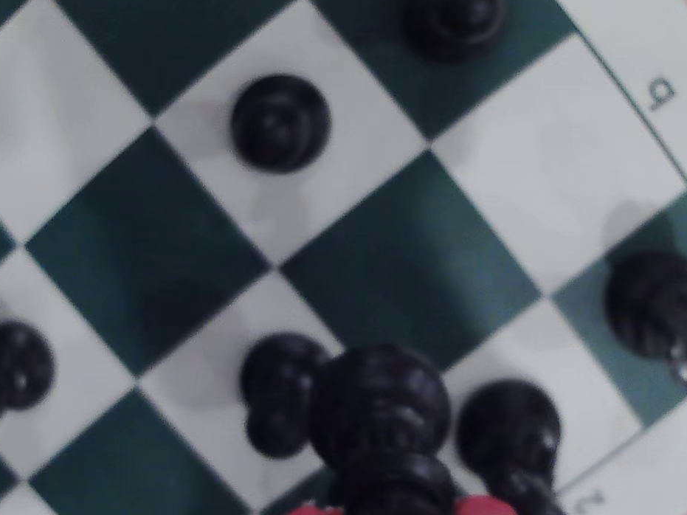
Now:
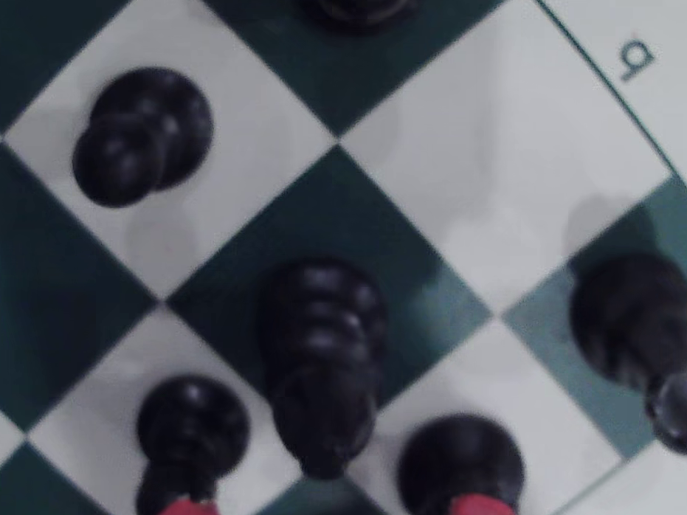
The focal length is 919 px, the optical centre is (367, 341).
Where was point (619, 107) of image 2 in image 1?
[647, 131]
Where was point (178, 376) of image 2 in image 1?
[282, 334]
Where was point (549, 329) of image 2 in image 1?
[587, 310]
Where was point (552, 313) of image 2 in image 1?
[590, 296]
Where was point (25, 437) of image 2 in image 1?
[136, 382]
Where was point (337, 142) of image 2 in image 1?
[428, 146]
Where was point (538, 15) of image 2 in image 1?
[586, 55]
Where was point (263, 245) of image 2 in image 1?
[363, 225]
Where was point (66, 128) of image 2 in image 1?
[210, 118]
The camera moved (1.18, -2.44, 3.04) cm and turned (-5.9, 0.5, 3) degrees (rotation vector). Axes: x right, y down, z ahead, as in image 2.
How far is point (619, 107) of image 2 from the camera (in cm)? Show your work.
Same point in image 1: (647, 131)
Lens distortion: too large to triangulate
Depth ≈ 12.9 cm
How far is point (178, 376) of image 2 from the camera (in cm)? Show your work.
Same point in image 1: (282, 334)
Lens distortion: small
Without the rotation = (282, 334) rotated by (5.9, -0.5, -3) degrees = (271, 244)
Parallax in y = 244 - 376 = -132 px
Pixels from centre = 244 - 341 = -97 px
Depth = (focal length * move down - pixels from centre * move ahead) / parallax = (919 * (-2.44) - (-97) * 3.04) / (-132) = (-2242.36 - (-294.88)) / (-132) = -1947.48 / (-132) = 14.8 cm
